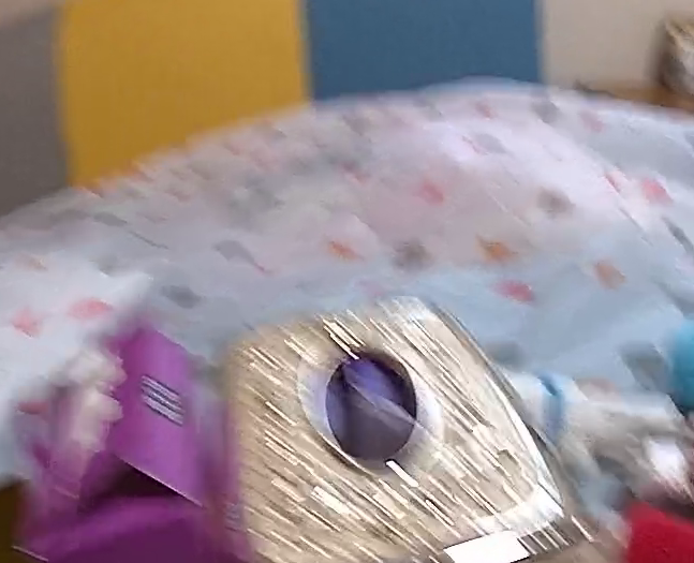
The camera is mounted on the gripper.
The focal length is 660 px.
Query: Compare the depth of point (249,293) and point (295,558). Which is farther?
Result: point (249,293)
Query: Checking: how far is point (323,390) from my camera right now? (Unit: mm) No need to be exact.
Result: 259
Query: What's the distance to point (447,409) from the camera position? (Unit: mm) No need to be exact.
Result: 238
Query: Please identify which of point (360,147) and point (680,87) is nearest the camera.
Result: point (360,147)
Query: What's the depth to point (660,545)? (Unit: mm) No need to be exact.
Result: 246
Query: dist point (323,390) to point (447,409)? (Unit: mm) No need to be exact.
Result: 51
